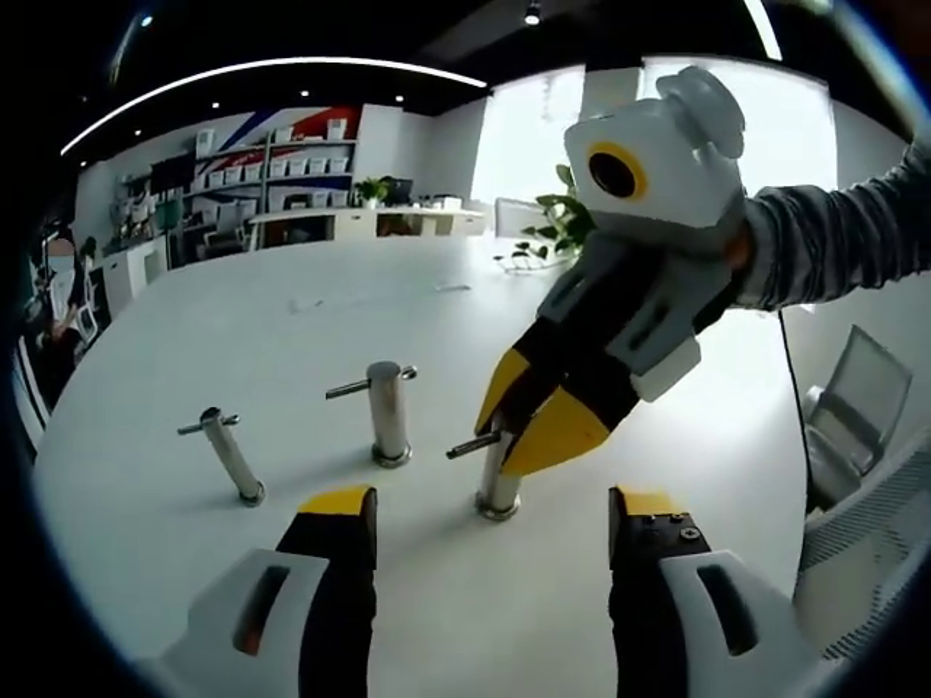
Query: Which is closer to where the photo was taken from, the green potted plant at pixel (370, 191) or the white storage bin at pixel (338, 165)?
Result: the green potted plant
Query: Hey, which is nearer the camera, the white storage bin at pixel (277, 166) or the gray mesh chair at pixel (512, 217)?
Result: the gray mesh chair
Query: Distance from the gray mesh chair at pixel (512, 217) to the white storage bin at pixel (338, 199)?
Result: approximately 4.015 metres
